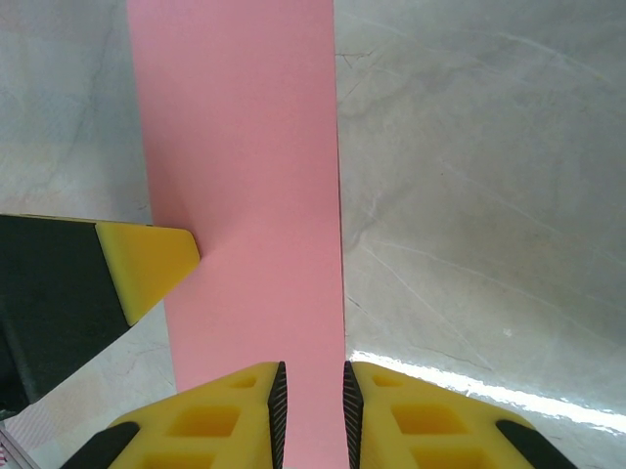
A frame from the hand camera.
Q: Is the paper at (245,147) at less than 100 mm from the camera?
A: no
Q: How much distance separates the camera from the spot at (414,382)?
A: 77 mm
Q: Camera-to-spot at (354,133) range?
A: 123 mm
